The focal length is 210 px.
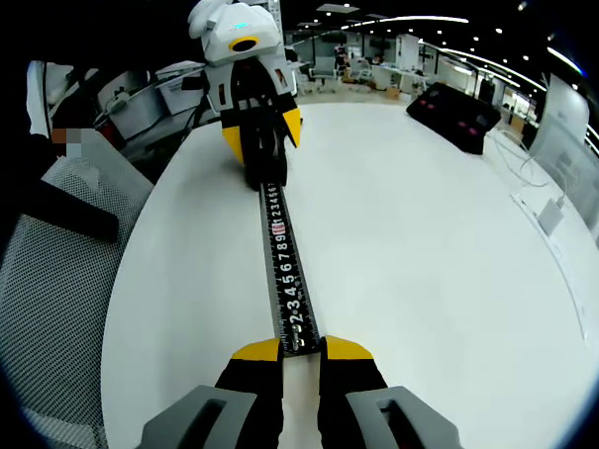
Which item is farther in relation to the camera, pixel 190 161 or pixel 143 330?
pixel 190 161

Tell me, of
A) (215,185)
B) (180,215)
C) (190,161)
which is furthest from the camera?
(190,161)

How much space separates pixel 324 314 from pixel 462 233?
6.50 inches

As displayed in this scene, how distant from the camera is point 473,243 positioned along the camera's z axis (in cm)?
15.9

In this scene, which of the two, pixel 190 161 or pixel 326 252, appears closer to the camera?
pixel 326 252

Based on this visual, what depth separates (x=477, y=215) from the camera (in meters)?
0.184

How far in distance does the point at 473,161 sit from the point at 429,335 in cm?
33.6

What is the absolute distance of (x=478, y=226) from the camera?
0.173 m

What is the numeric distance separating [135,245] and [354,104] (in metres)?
0.579

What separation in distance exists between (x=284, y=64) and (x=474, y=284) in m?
0.303

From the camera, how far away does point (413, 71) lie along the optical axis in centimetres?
286.3

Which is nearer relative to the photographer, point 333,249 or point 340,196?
point 333,249

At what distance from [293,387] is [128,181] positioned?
362 mm

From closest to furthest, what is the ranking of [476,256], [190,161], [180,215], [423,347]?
[423,347] → [476,256] → [180,215] → [190,161]

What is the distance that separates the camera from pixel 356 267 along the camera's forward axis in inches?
6.27

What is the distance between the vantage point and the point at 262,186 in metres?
0.230

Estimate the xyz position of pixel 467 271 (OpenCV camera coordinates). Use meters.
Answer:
(0.151, 0.040, 0.141)

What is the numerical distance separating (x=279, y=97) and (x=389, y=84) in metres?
4.439

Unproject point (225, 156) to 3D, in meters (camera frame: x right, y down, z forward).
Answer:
(-0.124, -0.115, 0.324)

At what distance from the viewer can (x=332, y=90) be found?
3315 millimetres

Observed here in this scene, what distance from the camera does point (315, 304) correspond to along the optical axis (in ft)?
0.463

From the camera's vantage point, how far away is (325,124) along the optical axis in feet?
1.239

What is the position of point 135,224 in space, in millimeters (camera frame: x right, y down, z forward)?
(-248, -3, 246)
